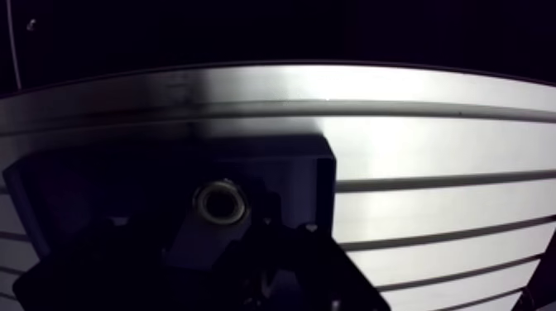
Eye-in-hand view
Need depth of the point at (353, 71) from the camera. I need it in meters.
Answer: I'd estimate 0.163 metres.
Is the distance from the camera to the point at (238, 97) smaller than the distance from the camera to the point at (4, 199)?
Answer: Yes
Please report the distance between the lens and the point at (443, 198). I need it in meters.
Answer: Roughly 0.199 metres from the viewpoint.
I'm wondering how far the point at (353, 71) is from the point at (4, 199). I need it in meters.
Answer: Straight line: 0.286 metres.
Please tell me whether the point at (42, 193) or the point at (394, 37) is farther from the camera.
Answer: The point at (42, 193) lies farther out.
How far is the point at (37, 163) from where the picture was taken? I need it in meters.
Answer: Looks like 0.163 metres.
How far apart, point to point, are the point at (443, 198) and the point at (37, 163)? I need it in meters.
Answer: About 0.275 metres.
